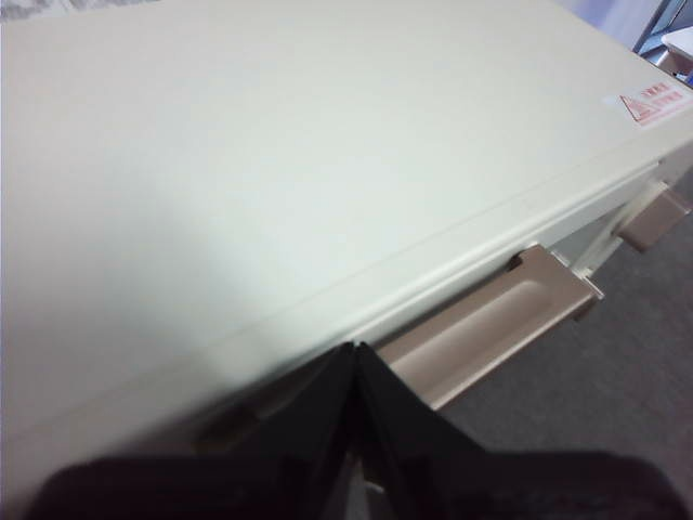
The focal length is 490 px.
**Question:** Tell the distance of the fingers tips to the handle at 448,351. (in mm) Digits only.
**Answer:** 36

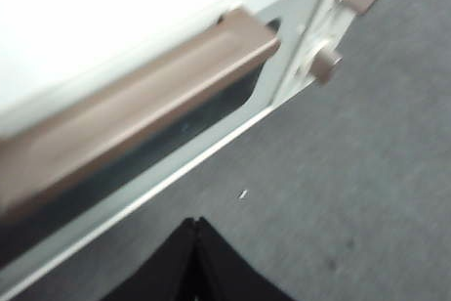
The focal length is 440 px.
**Question:** Tell the distance of the fingers tips to the handle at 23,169. (in mm) Digits only.
**Answer:** 74

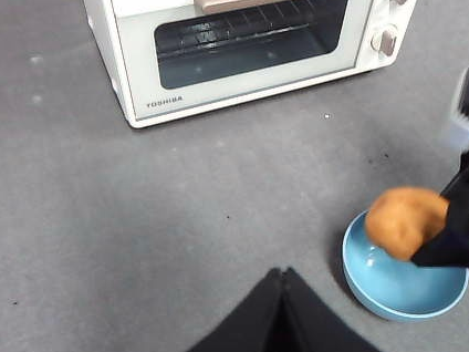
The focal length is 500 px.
**Question:** Tell the distance of the fingers tips to the bowl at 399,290. (in mm) Digits only.
**Answer:** 407

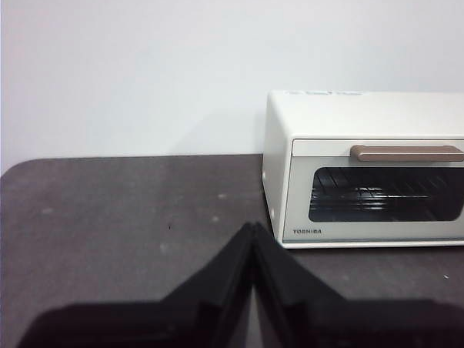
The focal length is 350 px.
**Question:** Tell the distance of the fingers tips to the handle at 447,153. (in mm) Digits only.
**Answer:** 378

